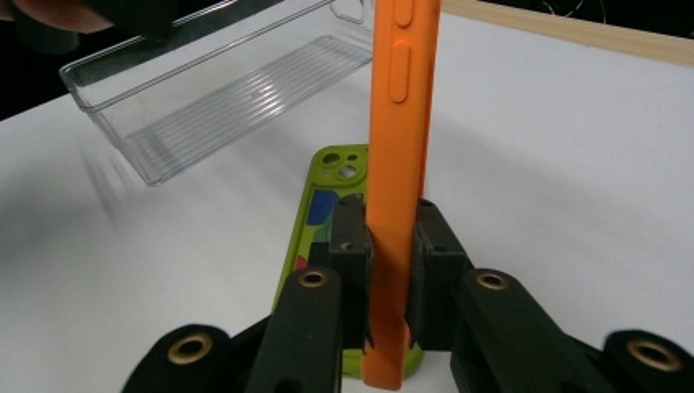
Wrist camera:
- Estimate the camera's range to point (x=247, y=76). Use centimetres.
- Roughly 38.3 cm from the viewpoint.
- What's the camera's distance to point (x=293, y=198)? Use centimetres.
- I'd estimate 24.6 cm.
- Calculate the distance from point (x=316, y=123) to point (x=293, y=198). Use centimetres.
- My estimate is 8.6 cm.
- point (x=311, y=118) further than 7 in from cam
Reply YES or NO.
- YES
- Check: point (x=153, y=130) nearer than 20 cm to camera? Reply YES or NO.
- NO
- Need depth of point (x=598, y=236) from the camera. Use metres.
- Close to 0.191 m.
